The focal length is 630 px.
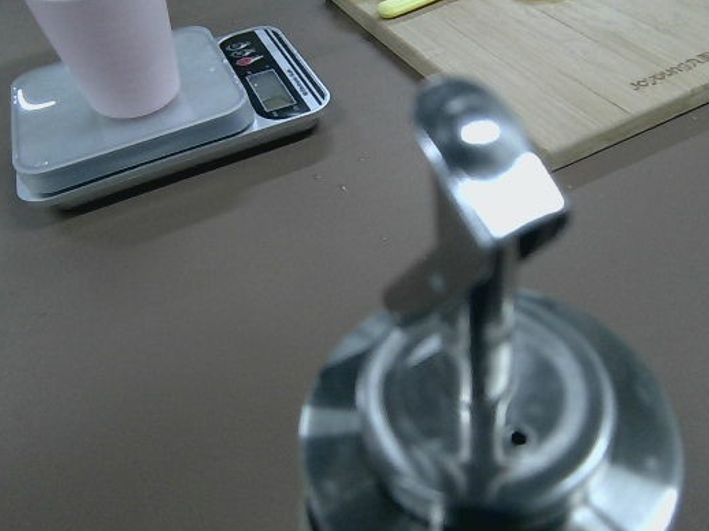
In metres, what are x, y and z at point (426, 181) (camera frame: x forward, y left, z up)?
(0.380, -0.043, 0.051)

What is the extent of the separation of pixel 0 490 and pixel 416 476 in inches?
10.19

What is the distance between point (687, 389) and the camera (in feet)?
0.859

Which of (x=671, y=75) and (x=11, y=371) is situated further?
(x=671, y=75)

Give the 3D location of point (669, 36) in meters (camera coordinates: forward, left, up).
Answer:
(0.429, -0.221, 0.160)

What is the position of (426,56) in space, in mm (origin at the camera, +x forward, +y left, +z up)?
(454, -52, 152)

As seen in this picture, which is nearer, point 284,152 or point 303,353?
point 303,353

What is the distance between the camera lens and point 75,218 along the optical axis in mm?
401

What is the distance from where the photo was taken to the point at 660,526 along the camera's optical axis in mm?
78

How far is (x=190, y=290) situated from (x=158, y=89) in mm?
134

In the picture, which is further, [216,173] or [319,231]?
[216,173]

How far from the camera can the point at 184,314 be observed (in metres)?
0.332

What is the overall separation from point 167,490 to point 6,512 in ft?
0.221

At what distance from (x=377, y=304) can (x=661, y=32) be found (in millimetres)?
299

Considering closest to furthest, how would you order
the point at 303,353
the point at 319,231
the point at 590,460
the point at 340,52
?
the point at 590,460, the point at 303,353, the point at 319,231, the point at 340,52

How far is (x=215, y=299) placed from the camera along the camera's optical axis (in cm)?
33.6

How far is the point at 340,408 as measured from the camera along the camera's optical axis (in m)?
0.097

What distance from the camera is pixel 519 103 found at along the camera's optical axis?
0.397 metres

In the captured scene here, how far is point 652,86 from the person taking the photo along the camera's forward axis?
1.274 feet

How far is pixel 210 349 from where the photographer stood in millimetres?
313

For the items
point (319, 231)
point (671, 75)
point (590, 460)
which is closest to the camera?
point (590, 460)

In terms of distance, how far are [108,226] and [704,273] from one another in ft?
1.093
